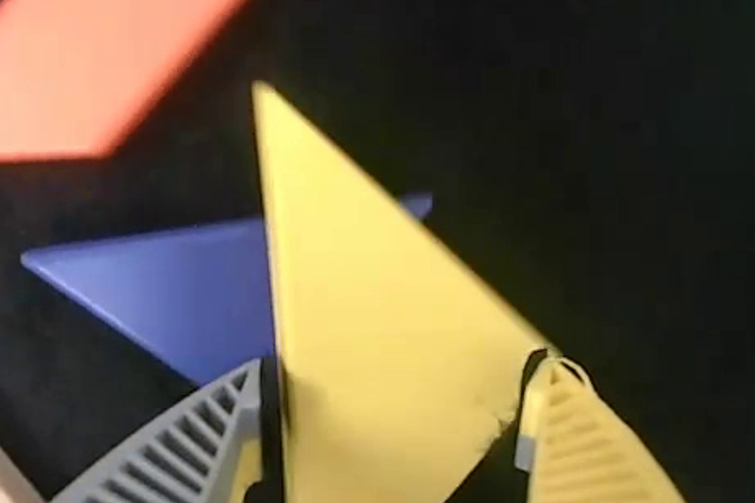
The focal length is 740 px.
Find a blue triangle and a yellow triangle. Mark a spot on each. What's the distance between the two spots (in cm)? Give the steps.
Blue triangle: at (172, 294), depth ~ 13.0 cm
Yellow triangle: at (361, 425), depth ~ 12.6 cm
Gap across the image ~ 3.9 cm
Depth gap = 13.0 - 12.6 = 0.4 cm
Straight-line distance = sqrt(gap across the image**2 + depth gap**2) = sqrt(3.9**2 + 0.4**2) = 3.9 cm
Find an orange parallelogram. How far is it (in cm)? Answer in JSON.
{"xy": [90, 33], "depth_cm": 12.2}
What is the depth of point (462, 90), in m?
0.134
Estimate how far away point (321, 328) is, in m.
0.124
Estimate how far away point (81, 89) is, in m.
0.123
